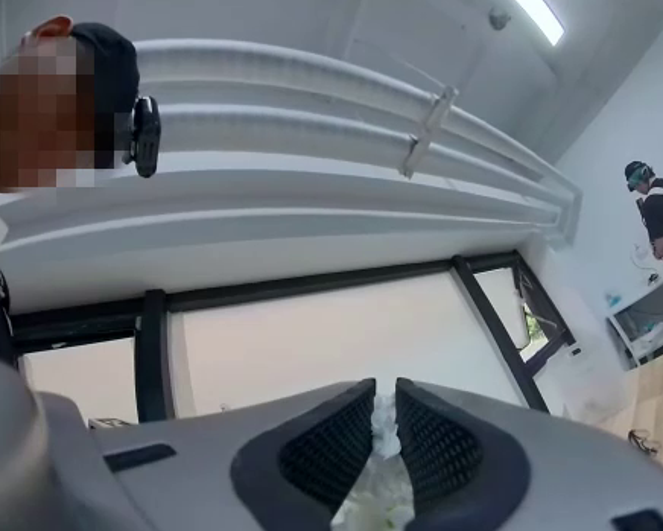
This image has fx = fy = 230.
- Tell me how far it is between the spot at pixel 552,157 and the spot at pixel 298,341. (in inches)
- 125.7 in
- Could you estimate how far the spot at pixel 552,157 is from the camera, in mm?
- 1730 mm
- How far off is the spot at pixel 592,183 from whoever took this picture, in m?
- 1.350 m
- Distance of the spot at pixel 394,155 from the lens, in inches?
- 34.6 in
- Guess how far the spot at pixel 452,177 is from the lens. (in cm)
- 104.0 cm
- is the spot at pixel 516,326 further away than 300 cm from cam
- no
